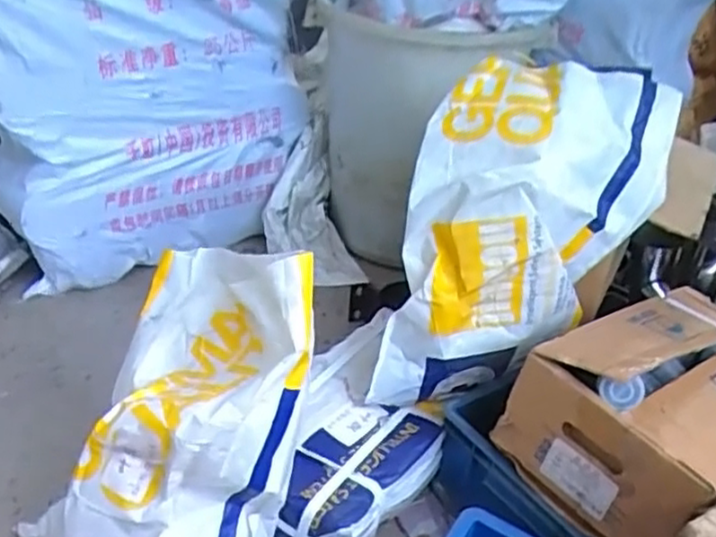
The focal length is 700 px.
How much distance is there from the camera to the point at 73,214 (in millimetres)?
1220

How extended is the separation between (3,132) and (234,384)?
693mm

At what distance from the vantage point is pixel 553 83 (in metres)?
0.85

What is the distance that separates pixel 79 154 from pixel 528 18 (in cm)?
76.9

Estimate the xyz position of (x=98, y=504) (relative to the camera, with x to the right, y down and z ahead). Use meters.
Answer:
(-0.271, 0.247, 0.735)

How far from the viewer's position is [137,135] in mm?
1208

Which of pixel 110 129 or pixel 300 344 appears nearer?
pixel 300 344

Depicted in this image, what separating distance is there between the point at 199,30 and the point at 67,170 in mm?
344

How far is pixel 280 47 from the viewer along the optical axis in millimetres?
1370

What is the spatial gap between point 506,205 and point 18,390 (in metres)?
0.83

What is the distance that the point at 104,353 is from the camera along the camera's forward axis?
117.5 centimetres

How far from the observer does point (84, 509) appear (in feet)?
2.44

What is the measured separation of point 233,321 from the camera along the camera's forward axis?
2.679ft

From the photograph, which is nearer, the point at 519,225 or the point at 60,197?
the point at 519,225

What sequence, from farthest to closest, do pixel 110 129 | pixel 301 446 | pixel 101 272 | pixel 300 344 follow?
1. pixel 101 272
2. pixel 110 129
3. pixel 301 446
4. pixel 300 344

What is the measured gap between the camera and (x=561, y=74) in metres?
0.85

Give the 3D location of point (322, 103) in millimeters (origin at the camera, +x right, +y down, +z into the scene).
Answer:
(-68, -313, 1335)

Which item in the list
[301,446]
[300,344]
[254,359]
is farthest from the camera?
[301,446]

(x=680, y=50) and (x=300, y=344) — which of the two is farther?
(x=680, y=50)

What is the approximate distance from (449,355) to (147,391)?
35.6cm

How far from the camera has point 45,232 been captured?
126.1 centimetres

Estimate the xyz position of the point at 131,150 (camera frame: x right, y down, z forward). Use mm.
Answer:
(-393, -205, 1219)

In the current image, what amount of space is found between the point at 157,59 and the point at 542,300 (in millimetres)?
736
